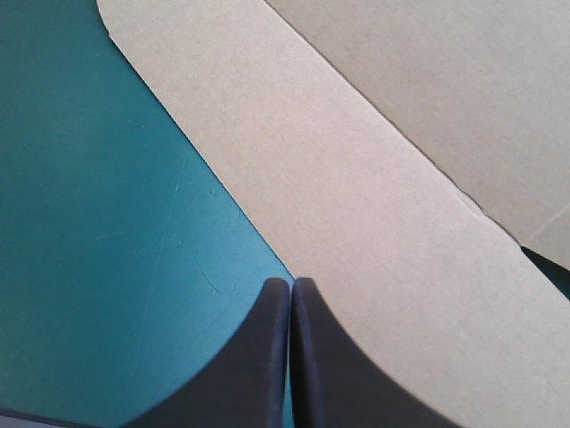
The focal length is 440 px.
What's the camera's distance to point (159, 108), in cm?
approximately 28.0 cm
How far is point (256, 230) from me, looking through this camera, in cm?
approximately 24.3 cm
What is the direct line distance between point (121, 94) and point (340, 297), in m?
approximately 0.188 m
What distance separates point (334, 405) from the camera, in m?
approximately 0.065 m
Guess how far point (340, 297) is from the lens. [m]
approximately 0.226 m
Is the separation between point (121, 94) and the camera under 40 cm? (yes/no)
yes
